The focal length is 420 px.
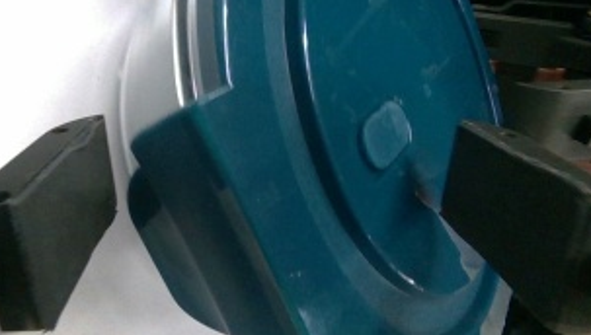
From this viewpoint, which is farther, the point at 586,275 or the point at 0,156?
the point at 0,156

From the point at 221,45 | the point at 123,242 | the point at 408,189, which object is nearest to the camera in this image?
the point at 221,45

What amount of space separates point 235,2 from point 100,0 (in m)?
0.08

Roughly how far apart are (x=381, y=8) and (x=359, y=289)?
63mm

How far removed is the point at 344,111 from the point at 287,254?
0.03 meters

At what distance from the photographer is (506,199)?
0.09 meters

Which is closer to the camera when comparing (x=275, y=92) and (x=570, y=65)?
(x=275, y=92)

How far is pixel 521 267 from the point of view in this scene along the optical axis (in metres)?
0.08

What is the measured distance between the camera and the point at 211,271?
66 millimetres

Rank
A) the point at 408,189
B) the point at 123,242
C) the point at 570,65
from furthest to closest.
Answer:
the point at 570,65 > the point at 123,242 > the point at 408,189

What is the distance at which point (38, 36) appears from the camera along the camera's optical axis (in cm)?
10.9

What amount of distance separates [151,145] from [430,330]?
67 millimetres

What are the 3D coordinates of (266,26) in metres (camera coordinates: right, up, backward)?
(-0.005, 0.024, -0.070)

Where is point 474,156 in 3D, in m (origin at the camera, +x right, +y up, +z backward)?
(0.037, 0.002, -0.093)

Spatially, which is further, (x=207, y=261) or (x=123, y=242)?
(x=123, y=242)

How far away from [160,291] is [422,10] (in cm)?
11.1

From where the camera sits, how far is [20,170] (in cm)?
6.9

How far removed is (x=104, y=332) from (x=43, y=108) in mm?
63

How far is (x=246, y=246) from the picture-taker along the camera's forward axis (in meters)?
0.06

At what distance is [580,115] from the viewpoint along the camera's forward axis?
126mm

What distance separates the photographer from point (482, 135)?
0.300 ft

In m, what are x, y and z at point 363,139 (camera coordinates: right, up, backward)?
(0.013, 0.005, -0.083)

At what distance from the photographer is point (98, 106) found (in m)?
0.12
